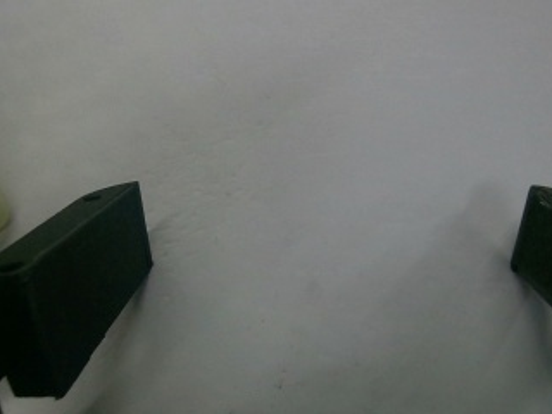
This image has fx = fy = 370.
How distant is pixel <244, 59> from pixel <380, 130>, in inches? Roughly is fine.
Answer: 2 in
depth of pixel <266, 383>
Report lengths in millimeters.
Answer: 83 mm
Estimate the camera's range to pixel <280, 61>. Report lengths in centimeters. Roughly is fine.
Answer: 12 cm
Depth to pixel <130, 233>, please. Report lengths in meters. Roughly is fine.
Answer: 0.08 m
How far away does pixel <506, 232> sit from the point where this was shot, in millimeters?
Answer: 96 mm
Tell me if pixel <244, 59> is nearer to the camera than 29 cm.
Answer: Yes
